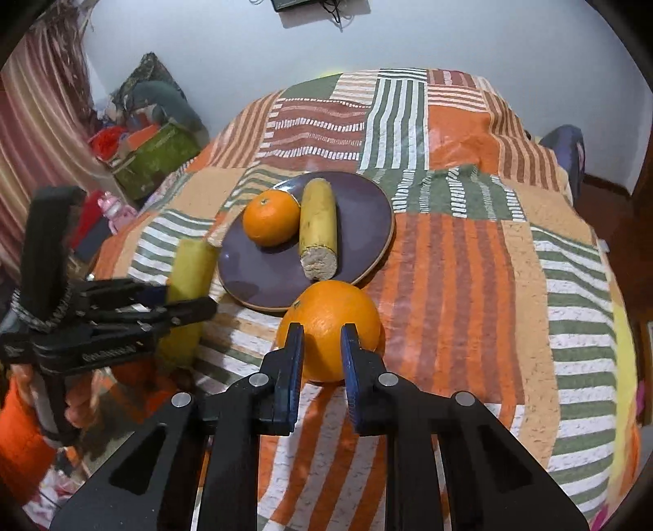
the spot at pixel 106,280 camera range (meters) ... 0.165
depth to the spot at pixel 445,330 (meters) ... 0.163
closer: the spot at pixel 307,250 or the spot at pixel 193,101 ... spot at pixel 307,250
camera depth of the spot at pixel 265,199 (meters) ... 0.248
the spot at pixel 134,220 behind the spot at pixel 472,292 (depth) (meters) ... 0.206
